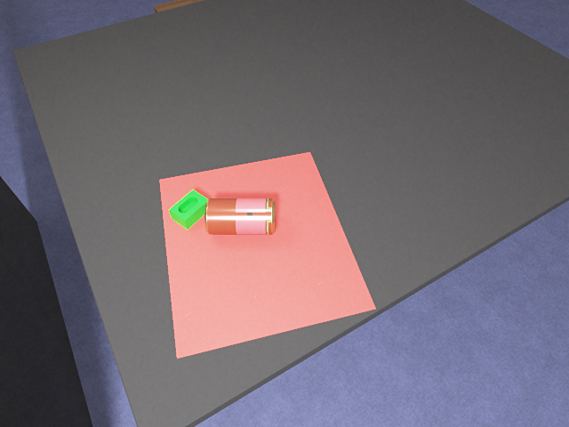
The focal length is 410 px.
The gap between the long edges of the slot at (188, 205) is 2.2 centimeters.
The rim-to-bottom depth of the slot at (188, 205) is 1.4 centimeters.
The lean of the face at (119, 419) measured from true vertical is 90 degrees.
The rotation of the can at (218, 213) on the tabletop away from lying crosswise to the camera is 0 degrees.
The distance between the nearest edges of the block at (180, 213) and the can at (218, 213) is 1.2 centimeters.
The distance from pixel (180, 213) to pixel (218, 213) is 8.8 centimeters.
